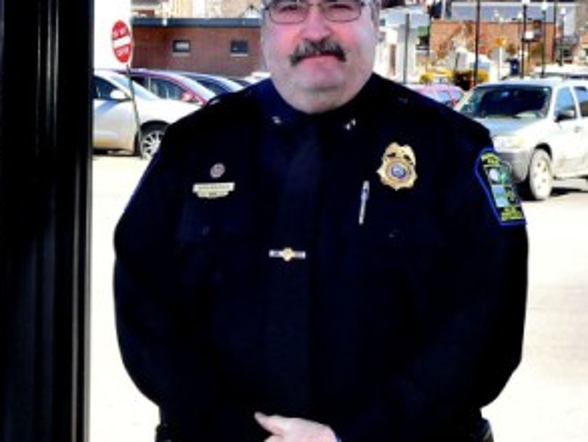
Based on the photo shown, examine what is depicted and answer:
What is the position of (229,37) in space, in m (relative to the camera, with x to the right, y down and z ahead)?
(-2.83, -8.06, 69.77)

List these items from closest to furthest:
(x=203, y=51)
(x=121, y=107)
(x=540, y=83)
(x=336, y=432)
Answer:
(x=336, y=432)
(x=540, y=83)
(x=121, y=107)
(x=203, y=51)

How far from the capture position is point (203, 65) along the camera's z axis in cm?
7012

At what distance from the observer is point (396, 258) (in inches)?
106

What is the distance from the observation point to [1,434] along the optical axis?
3.01 metres

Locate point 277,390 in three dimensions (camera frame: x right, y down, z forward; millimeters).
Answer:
(-28, 291, 2711)

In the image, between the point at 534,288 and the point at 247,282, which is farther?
the point at 534,288

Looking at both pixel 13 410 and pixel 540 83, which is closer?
pixel 13 410

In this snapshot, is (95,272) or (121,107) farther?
(121,107)

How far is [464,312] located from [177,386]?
51 cm

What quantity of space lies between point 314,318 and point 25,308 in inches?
23.7

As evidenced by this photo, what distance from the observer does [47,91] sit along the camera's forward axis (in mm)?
3009

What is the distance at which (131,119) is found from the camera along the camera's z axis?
93.1 ft

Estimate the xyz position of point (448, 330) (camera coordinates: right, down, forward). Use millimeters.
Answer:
(258, 183, 2662)

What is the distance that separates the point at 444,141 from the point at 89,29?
0.79 m

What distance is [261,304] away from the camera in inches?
107

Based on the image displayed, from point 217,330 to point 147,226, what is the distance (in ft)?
0.78

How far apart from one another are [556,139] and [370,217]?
20677 mm

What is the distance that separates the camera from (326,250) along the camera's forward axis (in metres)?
2.70

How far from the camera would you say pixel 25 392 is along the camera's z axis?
2967 millimetres

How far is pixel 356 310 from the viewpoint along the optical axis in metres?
2.69

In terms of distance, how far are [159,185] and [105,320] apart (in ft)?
31.2

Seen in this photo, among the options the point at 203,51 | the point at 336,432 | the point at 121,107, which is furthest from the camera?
the point at 203,51
